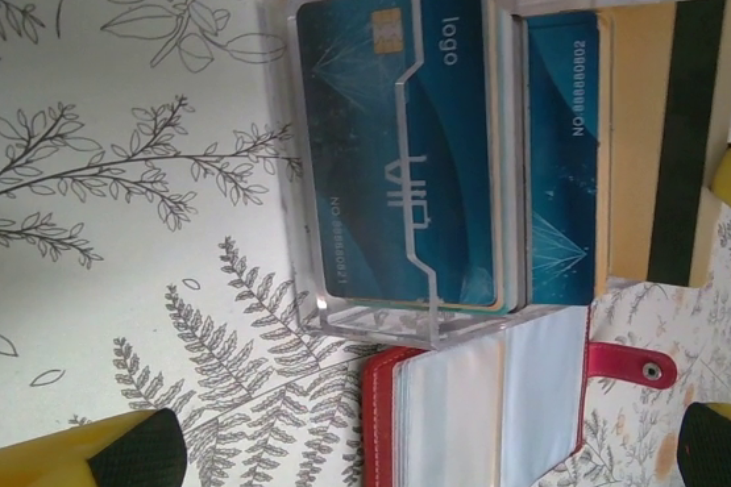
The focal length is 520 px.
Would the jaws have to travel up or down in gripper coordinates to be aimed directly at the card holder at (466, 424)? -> Down.
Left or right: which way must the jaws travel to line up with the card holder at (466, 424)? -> Right.
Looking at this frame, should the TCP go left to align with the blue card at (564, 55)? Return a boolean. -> False
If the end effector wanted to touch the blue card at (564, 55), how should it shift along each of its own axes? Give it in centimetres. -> Right 3.9 cm, up 5.6 cm, forward 8.5 cm.
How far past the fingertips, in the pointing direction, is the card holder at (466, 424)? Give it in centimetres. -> 9.3 cm.
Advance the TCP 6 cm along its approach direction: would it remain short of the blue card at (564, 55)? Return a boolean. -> True
